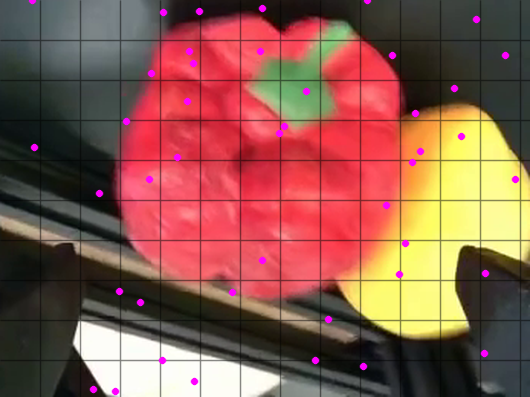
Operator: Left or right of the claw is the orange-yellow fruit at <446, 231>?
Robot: Right
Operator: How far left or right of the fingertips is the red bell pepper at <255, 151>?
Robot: Left: 0.4 cm
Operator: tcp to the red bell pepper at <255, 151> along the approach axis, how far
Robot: 0.9 cm
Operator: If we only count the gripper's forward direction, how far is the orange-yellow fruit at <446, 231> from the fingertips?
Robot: 2.5 cm
